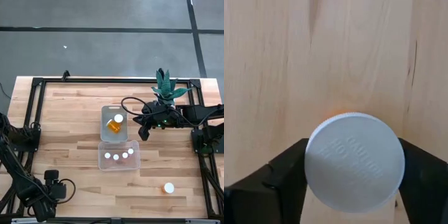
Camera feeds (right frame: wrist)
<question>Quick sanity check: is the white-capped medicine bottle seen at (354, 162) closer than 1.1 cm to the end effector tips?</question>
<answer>No</answer>
